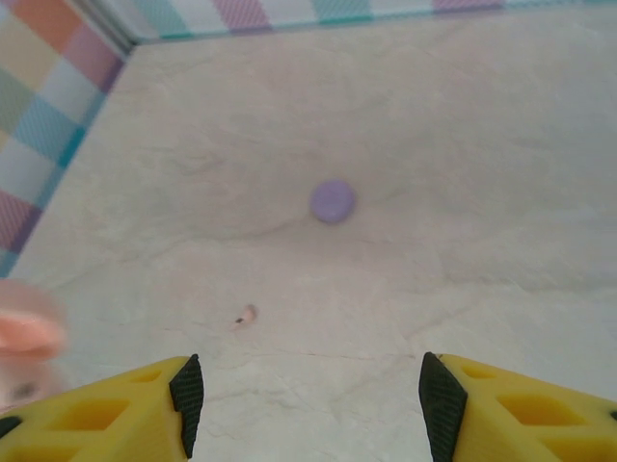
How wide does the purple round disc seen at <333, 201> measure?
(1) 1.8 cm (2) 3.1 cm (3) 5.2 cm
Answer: 3
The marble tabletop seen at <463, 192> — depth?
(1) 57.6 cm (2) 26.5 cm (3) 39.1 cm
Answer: 3
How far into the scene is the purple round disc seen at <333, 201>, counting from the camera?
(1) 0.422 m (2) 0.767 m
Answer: 1
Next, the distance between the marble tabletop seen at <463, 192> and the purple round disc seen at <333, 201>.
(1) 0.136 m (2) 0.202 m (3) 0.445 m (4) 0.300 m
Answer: 1
